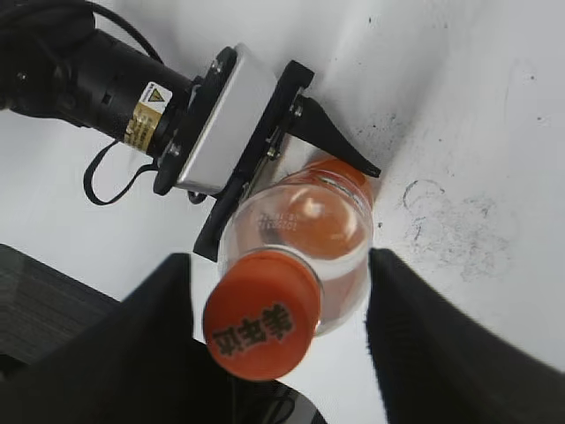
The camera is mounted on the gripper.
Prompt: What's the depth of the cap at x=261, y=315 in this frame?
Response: 10.3cm or so.

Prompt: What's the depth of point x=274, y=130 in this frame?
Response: 27.6cm or so.

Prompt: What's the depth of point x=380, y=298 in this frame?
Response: 10.5cm or so.

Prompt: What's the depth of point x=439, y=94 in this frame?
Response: 31.3cm or so.

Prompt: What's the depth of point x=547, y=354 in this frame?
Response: 32.5cm or so.

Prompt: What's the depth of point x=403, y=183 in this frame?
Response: 32.8cm or so.

